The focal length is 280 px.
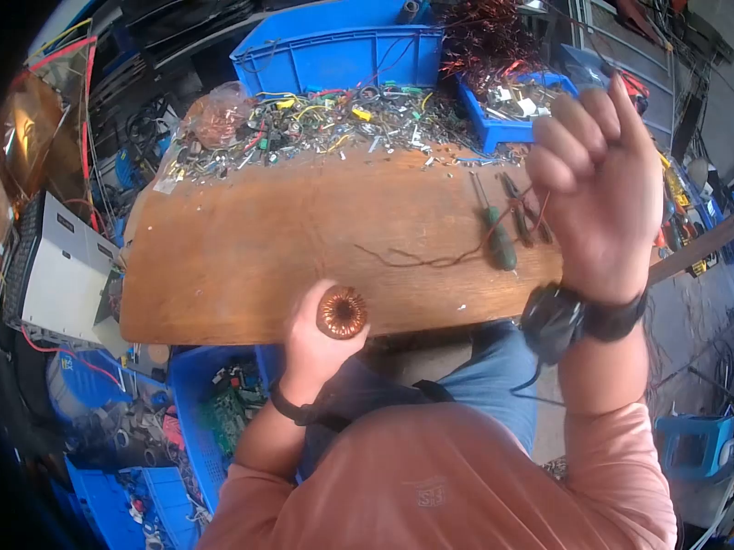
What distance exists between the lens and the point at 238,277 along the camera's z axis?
17.48 inches

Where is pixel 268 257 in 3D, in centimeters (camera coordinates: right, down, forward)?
(-16.3, -2.8, 44.9)

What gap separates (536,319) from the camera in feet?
0.46

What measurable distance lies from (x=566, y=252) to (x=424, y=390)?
18.78 inches

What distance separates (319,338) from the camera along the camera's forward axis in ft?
0.97

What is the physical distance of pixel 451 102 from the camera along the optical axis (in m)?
0.54

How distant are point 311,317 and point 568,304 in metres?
0.24

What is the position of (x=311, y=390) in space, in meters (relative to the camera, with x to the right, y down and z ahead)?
(-0.068, 0.135, 0.309)

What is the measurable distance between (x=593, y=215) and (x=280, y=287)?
1.360 feet

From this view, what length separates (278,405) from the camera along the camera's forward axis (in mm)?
308

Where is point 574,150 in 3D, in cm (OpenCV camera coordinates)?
(10.6, -6.5, 10.7)

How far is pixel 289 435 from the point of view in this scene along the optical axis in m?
0.33

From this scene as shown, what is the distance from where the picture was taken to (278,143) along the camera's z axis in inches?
21.28

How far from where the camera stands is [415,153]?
50.2 centimetres

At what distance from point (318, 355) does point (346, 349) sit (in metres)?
0.04

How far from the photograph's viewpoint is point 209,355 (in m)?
0.79
